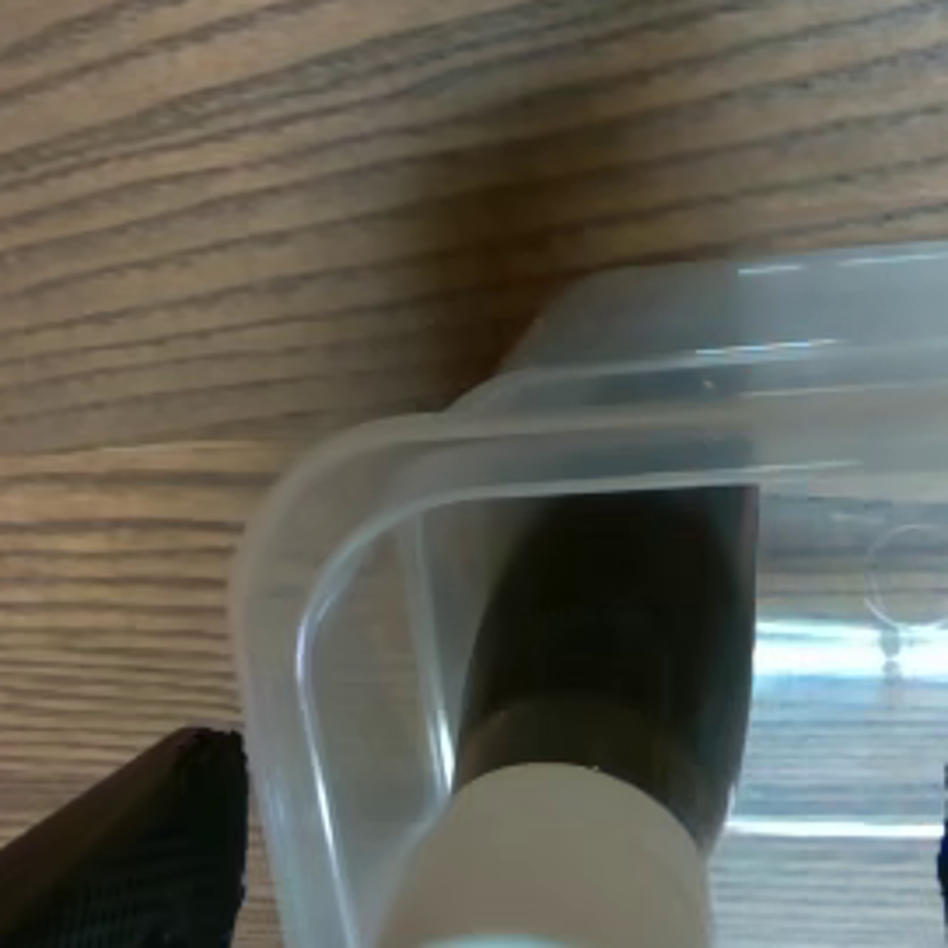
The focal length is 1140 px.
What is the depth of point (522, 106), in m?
0.180
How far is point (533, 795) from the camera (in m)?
0.101
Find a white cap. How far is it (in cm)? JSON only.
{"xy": [550, 914], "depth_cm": 9.0}
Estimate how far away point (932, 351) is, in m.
0.186
